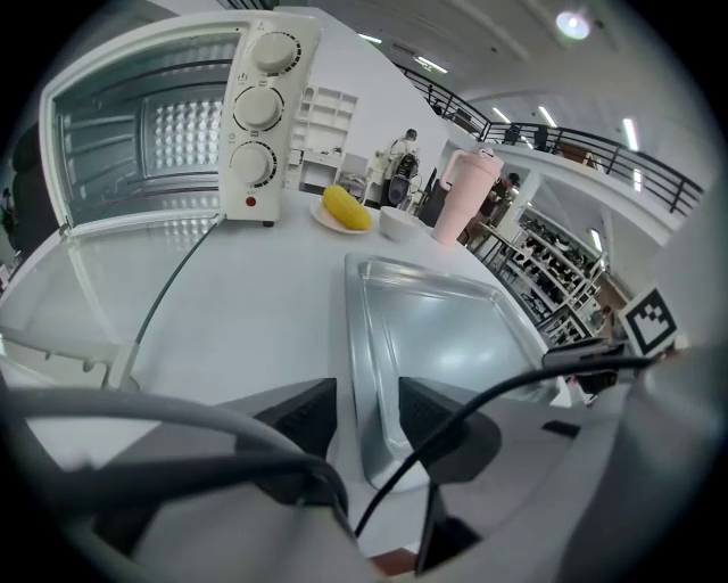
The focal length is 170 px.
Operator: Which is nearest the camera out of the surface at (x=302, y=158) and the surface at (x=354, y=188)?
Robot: the surface at (x=302, y=158)
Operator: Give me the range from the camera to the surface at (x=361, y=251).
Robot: 268 millimetres
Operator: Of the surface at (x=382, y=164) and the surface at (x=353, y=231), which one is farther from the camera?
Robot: the surface at (x=382, y=164)
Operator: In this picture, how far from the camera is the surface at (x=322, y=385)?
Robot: 99 millimetres
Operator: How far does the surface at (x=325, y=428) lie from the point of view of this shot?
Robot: 94 millimetres
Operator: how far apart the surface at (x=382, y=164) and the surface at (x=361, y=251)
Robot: 3540 millimetres
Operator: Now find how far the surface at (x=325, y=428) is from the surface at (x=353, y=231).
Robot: 269 millimetres
